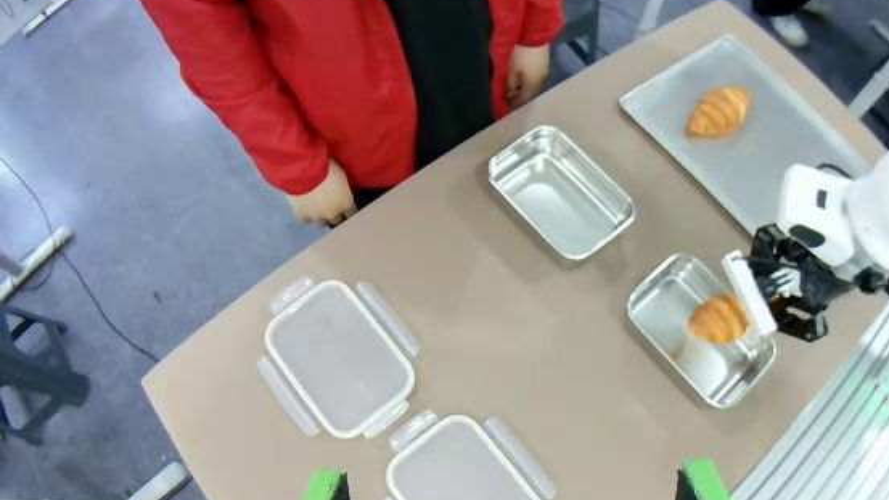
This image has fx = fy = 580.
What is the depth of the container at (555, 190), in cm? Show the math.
Actual span ≈ 18.5 cm
Edges: (510, 145), (606, 241)
Span in the image = sqrt((606 - 510)^2 + (241 - 145)^2) = 136 px
Depth = focal length * actual span / span in the image = 580 * 18.5 / 136 = 78.9 cm
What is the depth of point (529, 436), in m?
0.69
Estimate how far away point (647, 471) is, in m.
0.69
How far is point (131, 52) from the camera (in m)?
1.90
